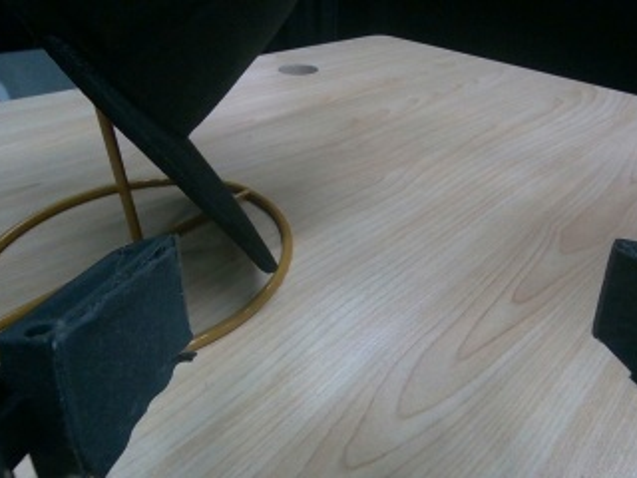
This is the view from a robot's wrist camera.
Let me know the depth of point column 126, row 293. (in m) 0.071 meters
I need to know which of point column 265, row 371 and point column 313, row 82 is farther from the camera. Point column 313, row 82
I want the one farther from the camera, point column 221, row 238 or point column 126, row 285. Point column 221, row 238
